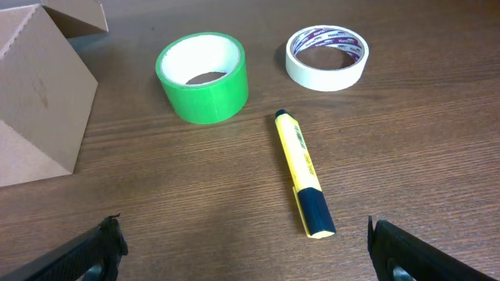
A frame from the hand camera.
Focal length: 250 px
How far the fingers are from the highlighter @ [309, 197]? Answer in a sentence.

The gap between the jaw tips and the highlighter is about 0.102 m.

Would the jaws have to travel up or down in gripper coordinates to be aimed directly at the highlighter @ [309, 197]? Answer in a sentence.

To aim directly at the highlighter @ [309, 197], the end effector must shift, in its own frame, down.

